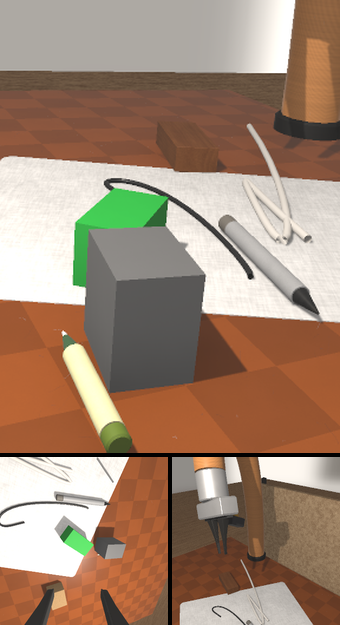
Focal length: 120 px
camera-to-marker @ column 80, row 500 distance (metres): 0.30
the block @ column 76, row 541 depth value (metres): 0.30
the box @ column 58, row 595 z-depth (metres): 0.34
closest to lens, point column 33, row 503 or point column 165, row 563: point column 33, row 503
